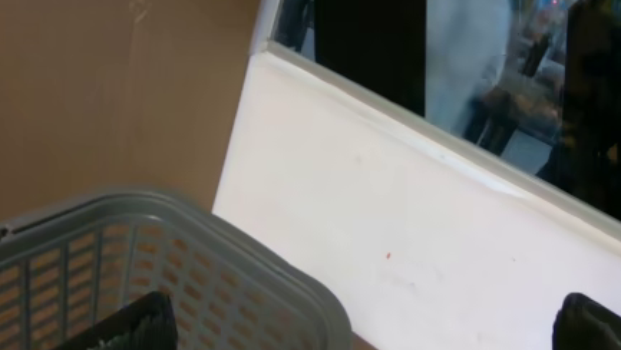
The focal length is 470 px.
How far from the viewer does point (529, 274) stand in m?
0.613

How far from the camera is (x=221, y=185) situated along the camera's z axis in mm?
890

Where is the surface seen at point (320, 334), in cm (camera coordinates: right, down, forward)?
(1.0, 14.5, 43.1)

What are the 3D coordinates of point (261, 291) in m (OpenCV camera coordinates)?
(-0.047, 0.115, 0.475)

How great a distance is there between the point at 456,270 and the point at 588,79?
31.8 cm

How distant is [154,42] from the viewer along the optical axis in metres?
0.602

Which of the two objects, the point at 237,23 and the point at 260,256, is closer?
the point at 260,256

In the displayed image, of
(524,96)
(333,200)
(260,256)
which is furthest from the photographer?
(333,200)

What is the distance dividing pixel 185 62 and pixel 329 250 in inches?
14.65

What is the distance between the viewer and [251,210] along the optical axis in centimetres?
86.6

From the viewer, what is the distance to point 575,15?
1.699 ft

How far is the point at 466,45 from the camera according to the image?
59.9 cm

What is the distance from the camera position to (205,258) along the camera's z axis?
1.648ft

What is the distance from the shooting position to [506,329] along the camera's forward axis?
65.2 cm

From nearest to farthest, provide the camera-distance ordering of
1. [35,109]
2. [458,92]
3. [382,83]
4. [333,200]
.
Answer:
1. [35,109]
2. [458,92]
3. [382,83]
4. [333,200]

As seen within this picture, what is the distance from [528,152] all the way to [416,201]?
0.172 m

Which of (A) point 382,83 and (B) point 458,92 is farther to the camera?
(A) point 382,83

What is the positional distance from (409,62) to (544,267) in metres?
0.338

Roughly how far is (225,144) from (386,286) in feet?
1.203

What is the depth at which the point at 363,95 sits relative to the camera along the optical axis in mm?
695

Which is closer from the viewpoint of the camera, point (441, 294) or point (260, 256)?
point (260, 256)

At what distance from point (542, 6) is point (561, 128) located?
0.508 feet

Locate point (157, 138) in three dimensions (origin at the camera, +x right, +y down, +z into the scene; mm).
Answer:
(-217, -53, 690)
